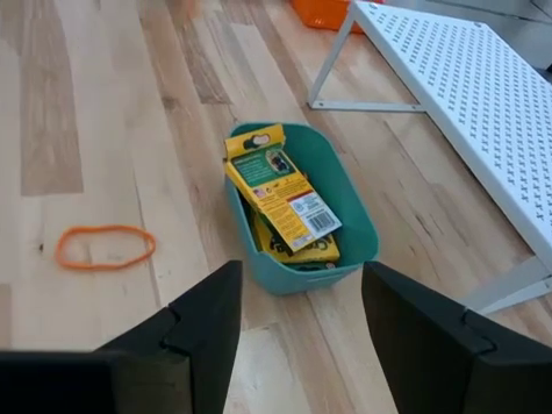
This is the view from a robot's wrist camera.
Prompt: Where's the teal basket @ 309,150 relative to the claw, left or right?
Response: Going by the photo, right.

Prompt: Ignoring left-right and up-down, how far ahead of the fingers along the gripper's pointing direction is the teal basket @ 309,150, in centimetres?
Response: Something like 28.0 cm.

